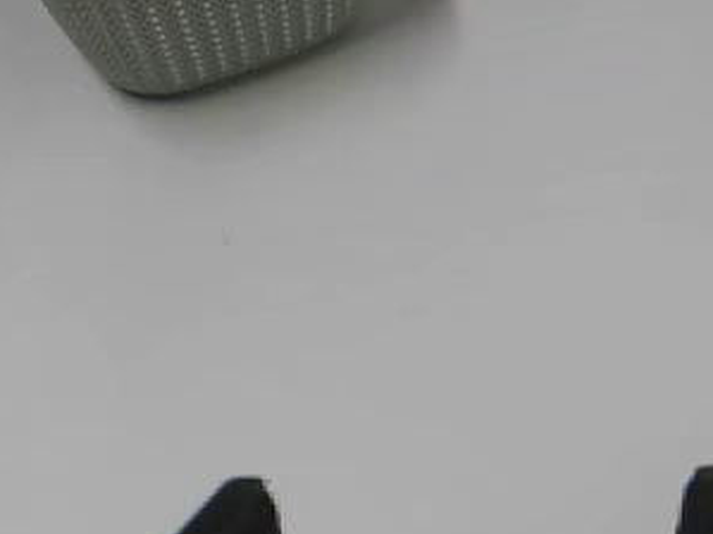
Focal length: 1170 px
The spot at (475,151) or the spot at (84,442): which one is farther away from the camera? the spot at (475,151)
The spot at (63,518) or the spot at (108,241): which one is farther away from the camera? the spot at (108,241)
How far is the spot at (447,332) located from the spot at (108,241)? around 14.0 cm
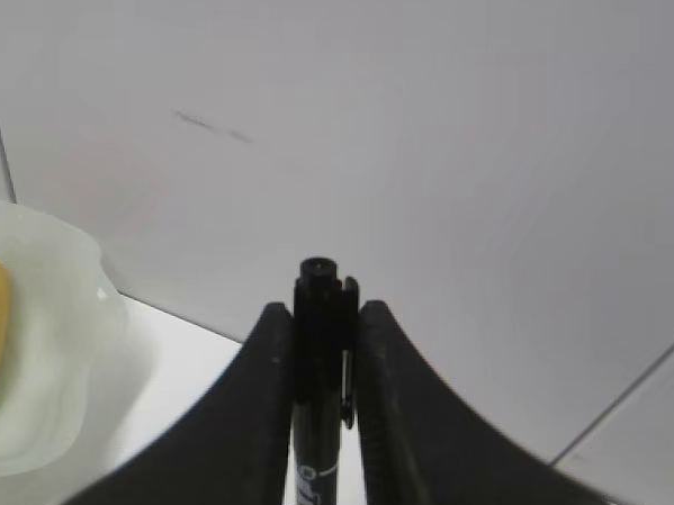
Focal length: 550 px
The spot at (0,453) or the spot at (577,117): which one is farther away from the camera? the spot at (0,453)
The spot at (648,291) or the spot at (100,484): which one is farther away from the camera? the spot at (648,291)
How far is the spot at (335,161) located from the spot at (100,484)? around 22.6 cm
